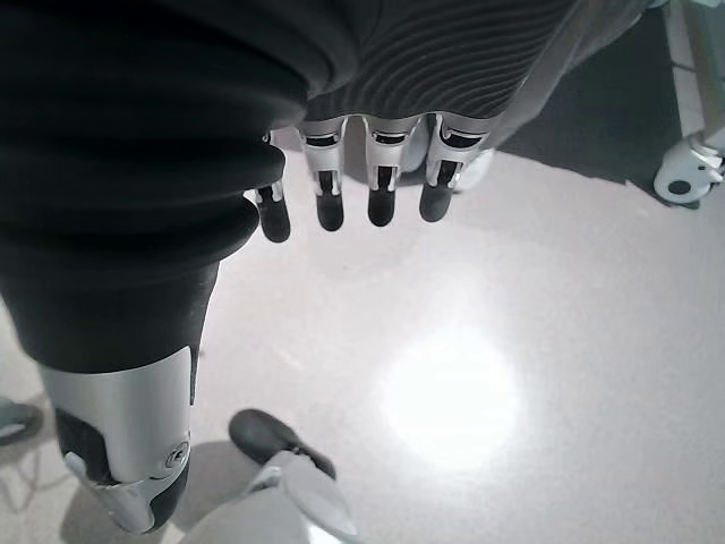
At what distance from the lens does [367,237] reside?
697mm

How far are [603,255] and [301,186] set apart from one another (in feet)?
2.19

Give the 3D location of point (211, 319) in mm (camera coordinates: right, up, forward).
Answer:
(-265, -74, 631)

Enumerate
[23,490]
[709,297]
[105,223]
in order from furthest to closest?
[709,297] > [23,490] > [105,223]

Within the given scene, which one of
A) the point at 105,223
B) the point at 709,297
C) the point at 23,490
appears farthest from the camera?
the point at 709,297

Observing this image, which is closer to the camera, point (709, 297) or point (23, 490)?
point (23, 490)

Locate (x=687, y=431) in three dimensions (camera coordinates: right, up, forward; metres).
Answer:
(0.625, -0.287, 0.644)

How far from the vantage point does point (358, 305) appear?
0.66m

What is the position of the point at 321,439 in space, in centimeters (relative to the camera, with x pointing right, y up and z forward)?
(-6.0, -27.2, 58.6)

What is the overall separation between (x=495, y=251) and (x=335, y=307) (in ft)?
1.15

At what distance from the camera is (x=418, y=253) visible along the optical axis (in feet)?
2.28

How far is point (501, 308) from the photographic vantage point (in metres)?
0.68

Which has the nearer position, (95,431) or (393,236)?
(95,431)

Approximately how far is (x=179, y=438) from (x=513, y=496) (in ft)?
2.22

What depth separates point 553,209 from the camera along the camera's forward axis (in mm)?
768

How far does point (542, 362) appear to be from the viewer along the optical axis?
65.4 centimetres

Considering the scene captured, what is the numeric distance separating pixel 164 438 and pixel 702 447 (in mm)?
937

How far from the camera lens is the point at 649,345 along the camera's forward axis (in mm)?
695

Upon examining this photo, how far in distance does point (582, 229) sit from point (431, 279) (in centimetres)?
38.1

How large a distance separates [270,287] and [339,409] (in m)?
0.26

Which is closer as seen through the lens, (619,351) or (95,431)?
(95,431)

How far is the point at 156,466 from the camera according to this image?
0.221ft

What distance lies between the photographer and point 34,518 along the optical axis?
52.5cm
